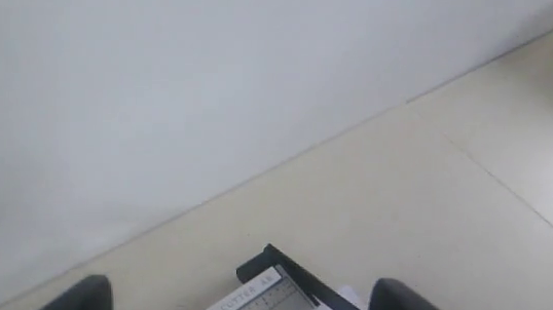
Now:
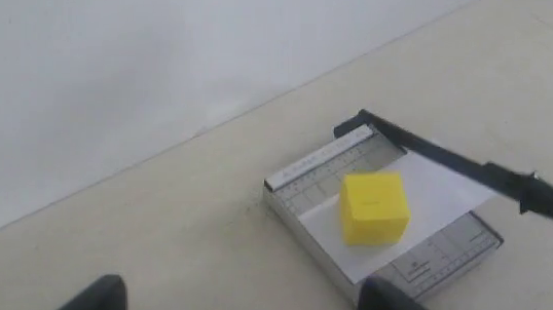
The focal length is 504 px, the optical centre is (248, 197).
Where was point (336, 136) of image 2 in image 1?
[240, 280]
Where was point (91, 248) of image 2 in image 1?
out of view
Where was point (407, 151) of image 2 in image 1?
[319, 303]
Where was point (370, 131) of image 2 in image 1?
[278, 276]
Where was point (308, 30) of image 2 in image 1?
[210, 156]
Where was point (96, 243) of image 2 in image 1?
out of view
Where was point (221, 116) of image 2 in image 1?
[101, 248]
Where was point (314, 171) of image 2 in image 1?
out of view
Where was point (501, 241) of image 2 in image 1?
out of view
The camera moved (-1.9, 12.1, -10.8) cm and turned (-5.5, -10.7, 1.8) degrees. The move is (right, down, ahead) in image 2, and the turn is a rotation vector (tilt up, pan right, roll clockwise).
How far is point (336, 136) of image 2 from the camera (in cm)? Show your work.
Same point in image 1: (240, 280)
Lens distortion: small
With the camera's turn undone = (240, 280) rotated by (5.5, 10.7, -1.8) degrees = (336, 230)
Disparity in y = 230 - 136 = 94 px
Pixels from centre = 230 - 197 = 33 px
Depth = (focal length · move down - pixels from centre · move ahead) / disparity = (504 · 12.1 - 33 · (-10.8)) / 94 = (6098.4 - (-356.4)) / 94 = 6454.8 / 94 = 68.7 cm
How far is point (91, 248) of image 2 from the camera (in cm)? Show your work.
Same point in image 1: out of view, so can't triangulate
Estimated depth ≈ 63.6 cm
